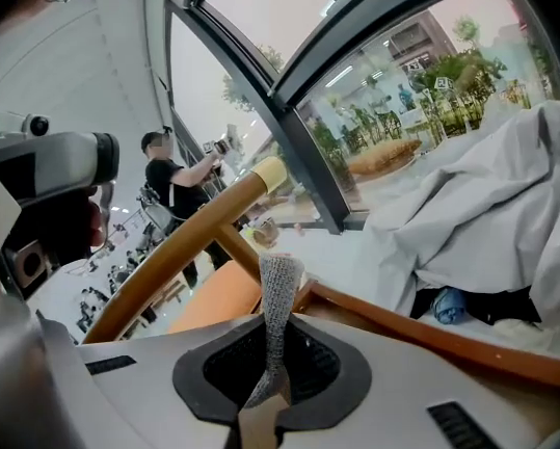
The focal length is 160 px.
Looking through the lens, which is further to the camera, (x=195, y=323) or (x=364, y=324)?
(x=195, y=323)

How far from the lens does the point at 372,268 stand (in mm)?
417

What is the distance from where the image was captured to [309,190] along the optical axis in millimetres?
708

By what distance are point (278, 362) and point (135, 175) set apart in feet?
13.78

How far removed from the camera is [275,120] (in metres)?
0.57

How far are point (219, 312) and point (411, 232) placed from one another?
553 mm

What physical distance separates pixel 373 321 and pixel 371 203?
0.75m

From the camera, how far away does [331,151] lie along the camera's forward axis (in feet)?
2.25

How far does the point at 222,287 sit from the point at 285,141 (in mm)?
632

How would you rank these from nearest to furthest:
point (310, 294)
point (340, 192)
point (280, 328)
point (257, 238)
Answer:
point (280, 328) < point (310, 294) < point (340, 192) < point (257, 238)

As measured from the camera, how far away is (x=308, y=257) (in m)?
0.75

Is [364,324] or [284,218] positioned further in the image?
[284,218]

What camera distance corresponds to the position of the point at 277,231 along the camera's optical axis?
1.21m

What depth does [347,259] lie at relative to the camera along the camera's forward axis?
571 mm

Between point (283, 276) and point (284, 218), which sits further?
point (284, 218)

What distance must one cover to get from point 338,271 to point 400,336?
1.682 ft

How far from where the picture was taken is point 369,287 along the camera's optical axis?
15.49 inches

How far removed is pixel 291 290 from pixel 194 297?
0.68 metres

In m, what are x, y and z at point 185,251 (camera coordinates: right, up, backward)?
(-0.074, -0.020, -0.110)

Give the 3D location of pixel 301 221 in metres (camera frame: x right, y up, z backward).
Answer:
(0.144, 0.018, -1.027)

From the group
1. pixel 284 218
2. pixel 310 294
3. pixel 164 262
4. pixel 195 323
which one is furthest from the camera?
pixel 284 218

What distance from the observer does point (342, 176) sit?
0.72 meters

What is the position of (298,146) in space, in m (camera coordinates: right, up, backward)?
(0.078, 0.326, -0.620)
